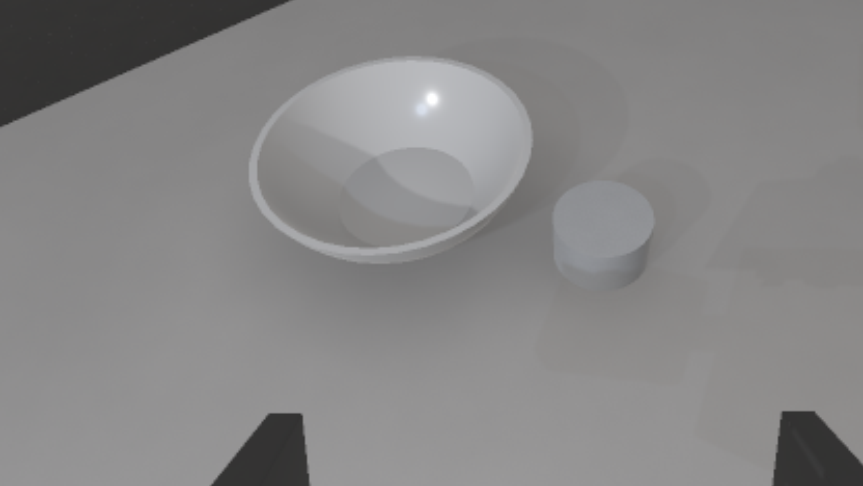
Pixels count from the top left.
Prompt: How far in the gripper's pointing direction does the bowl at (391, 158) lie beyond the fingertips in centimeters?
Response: Approx. 18.5 centimeters

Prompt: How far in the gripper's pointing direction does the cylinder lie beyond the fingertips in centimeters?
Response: Approx. 12.3 centimeters

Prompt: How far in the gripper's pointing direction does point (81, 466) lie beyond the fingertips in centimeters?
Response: Approx. 8.1 centimeters

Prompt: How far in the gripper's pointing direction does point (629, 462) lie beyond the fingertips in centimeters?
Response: Approx. 7.4 centimeters

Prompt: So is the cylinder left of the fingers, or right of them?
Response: Right

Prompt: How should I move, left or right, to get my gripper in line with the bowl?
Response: Left

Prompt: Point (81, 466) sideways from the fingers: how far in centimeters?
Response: Left 14.7 centimeters

